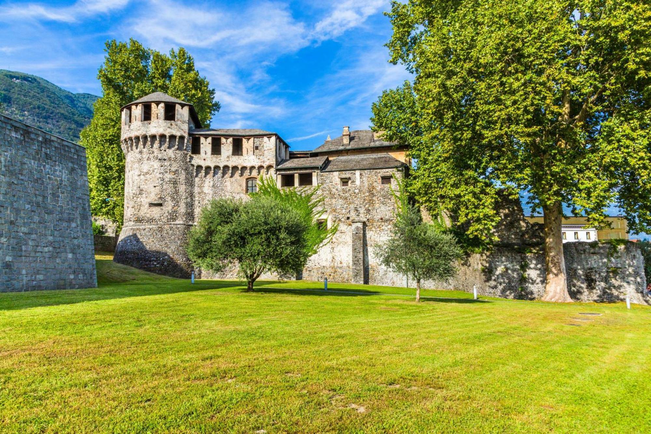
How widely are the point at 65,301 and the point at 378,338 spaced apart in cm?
1168

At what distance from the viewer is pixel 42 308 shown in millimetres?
11938

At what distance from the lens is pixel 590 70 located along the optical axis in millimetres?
21156

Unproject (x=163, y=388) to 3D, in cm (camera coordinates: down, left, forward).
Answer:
(256, 242, 560)

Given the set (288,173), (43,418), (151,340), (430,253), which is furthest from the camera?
(288,173)

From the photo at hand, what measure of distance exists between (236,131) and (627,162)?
32073 millimetres

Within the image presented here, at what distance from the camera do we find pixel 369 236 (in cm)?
3350

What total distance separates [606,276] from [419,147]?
51.2ft

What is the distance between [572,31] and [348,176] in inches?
756

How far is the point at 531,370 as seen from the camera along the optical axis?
7293 mm

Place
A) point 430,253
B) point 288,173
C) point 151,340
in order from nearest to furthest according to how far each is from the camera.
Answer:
point 151,340
point 430,253
point 288,173

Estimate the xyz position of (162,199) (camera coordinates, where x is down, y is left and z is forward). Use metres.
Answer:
(-1.65, 15.27, 35.16)

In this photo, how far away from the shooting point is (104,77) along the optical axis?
37.7 meters

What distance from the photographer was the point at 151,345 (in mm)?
8039

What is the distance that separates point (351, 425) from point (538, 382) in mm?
3949

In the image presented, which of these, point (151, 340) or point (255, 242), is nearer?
point (151, 340)

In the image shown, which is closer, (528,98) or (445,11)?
(528,98)

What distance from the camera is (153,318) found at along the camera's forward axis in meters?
11.2

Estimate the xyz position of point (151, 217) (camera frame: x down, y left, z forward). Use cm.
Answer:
(0, 1614, 3472)

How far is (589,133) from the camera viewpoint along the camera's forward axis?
945 inches

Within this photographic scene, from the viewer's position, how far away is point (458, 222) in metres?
25.8

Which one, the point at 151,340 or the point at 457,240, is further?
the point at 457,240

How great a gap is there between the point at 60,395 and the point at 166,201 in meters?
32.3
